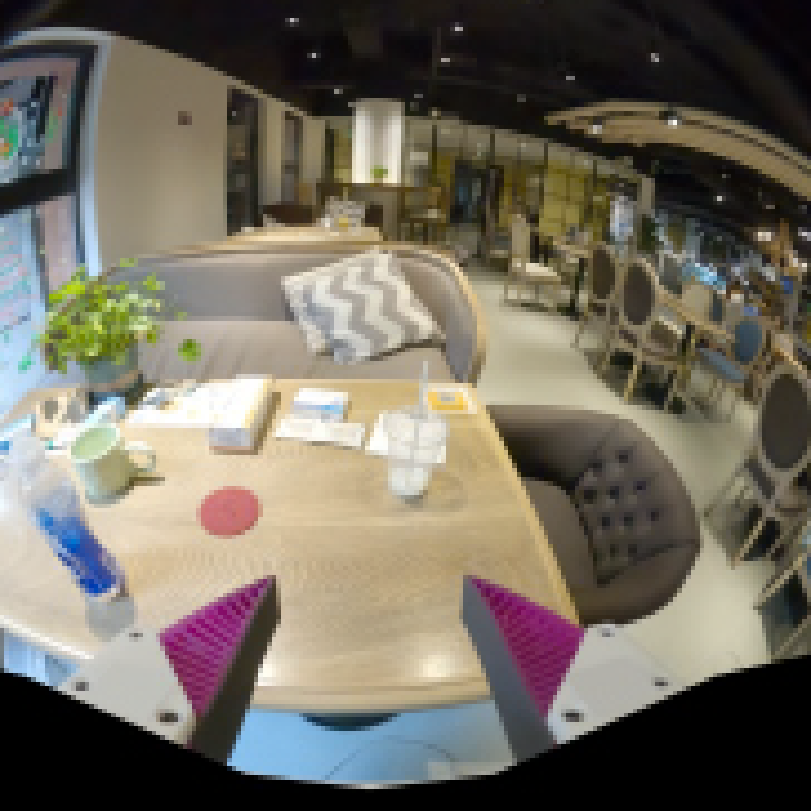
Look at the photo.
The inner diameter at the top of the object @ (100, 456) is 89 millimetres.
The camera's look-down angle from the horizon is 33°.
